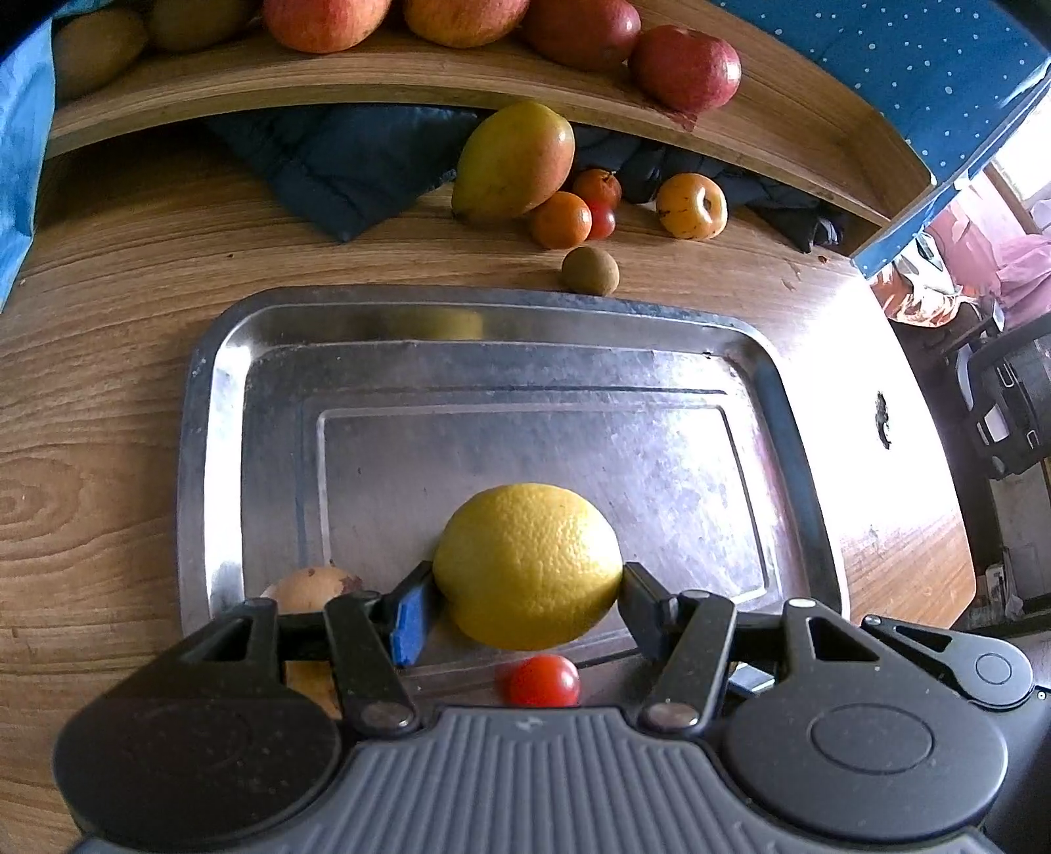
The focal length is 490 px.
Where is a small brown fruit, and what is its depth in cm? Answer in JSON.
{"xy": [589, 268], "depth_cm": 22.6}
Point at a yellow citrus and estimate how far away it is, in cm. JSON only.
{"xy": [527, 561], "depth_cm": 12.6}
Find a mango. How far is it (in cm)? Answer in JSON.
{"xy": [516, 158], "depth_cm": 19.1}
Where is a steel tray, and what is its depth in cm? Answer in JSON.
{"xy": [345, 419], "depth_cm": 17.9}
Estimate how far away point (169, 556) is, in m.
0.139
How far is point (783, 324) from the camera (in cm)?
29.8
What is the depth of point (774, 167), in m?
0.264
